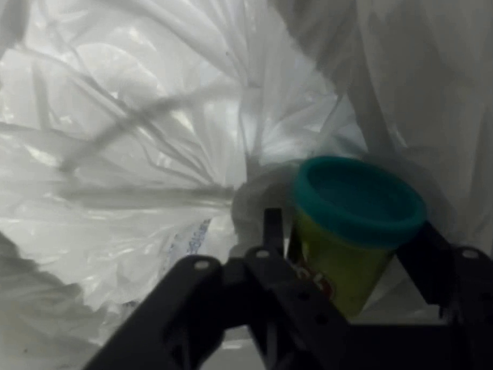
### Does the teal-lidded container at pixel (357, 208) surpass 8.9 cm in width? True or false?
false

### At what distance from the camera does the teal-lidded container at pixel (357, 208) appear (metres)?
The teal-lidded container at pixel (357, 208) sits about 0.150 m away.

